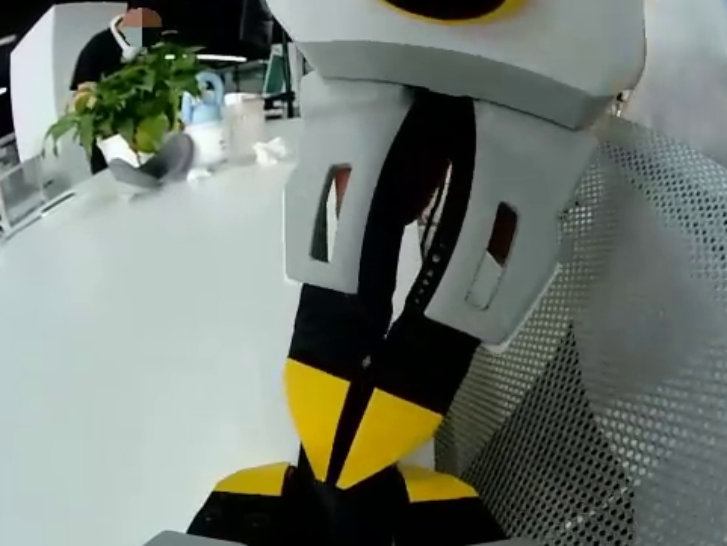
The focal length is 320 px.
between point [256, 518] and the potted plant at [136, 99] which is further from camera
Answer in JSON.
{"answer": "potted plant at [136, 99]"}
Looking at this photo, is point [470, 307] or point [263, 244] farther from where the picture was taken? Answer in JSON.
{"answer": "point [263, 244]"}
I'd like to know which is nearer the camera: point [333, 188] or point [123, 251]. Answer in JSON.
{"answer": "point [333, 188]"}
